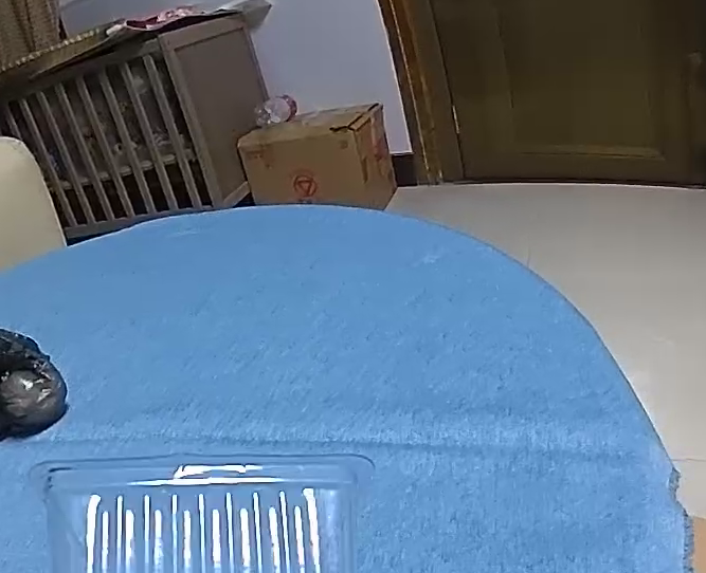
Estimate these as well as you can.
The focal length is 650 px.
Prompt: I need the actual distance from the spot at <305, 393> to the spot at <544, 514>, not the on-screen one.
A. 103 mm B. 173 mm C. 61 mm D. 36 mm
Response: B. 173 mm

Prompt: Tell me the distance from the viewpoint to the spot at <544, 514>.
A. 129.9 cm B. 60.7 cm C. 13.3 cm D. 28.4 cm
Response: D. 28.4 cm

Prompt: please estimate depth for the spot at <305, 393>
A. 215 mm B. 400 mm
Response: B. 400 mm

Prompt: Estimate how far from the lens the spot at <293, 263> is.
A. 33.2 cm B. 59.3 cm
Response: B. 59.3 cm

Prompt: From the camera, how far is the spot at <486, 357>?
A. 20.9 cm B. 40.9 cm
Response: B. 40.9 cm

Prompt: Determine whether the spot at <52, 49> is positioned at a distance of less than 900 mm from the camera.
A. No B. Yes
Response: A. No

